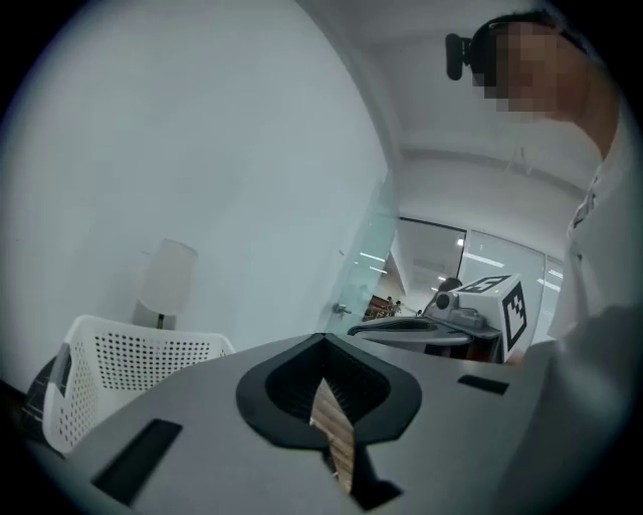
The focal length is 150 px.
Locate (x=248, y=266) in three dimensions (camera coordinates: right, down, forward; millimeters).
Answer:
(-325, 37, 642)

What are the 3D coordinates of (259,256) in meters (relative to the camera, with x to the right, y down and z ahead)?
(-0.285, -0.004, 0.674)

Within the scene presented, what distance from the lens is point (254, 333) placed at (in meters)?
0.73

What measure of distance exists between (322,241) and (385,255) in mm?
1090

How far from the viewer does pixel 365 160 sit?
1081 mm

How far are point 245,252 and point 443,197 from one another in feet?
7.44

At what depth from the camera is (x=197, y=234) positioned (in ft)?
1.50

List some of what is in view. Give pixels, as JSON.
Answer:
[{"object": "basket", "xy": [131, 371]}]

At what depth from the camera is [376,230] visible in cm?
145.7

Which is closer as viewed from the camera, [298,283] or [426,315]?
[426,315]

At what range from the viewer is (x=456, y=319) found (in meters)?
0.12

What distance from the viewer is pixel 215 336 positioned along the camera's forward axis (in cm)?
32.5

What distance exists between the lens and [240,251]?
1.971ft

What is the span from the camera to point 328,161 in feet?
2.66

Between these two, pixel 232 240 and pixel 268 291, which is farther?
pixel 268 291

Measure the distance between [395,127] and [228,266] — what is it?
250.0 cm

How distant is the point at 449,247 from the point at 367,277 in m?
1.36

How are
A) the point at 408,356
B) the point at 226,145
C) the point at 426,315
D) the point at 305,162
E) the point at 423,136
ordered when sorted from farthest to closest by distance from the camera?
the point at 423,136, the point at 305,162, the point at 226,145, the point at 426,315, the point at 408,356
